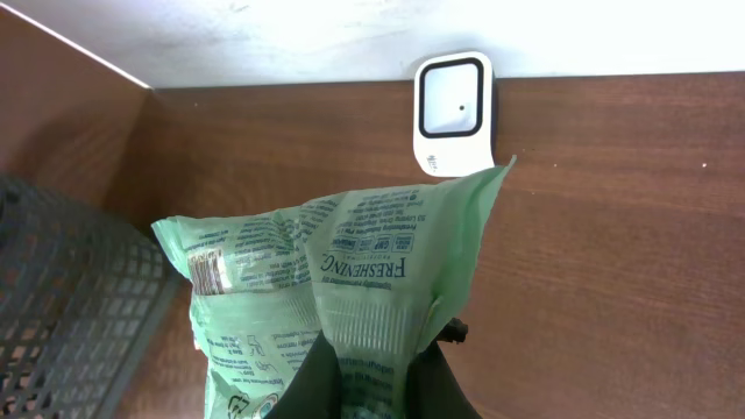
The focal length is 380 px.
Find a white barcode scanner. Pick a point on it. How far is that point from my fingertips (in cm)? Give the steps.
Where the fingertips would meet: at (368, 347), depth ~ 9.5 cm
White barcode scanner: at (454, 79), depth ~ 42.0 cm
Forward = object depth - fingertip depth = 42.0 - 9.5 = 32.5 cm
Right of the fingertips ~ 9.5 cm
Down from the fingertips ~ -17.8 cm
Total distance = sqrt(forward**2 + right**2 + down**2) = sqrt(32.5**2 + 9.5**2 + (-17.8)**2) = 38.3 cm
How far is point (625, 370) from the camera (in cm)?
34.1
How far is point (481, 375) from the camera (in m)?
0.395
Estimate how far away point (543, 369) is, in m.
0.371
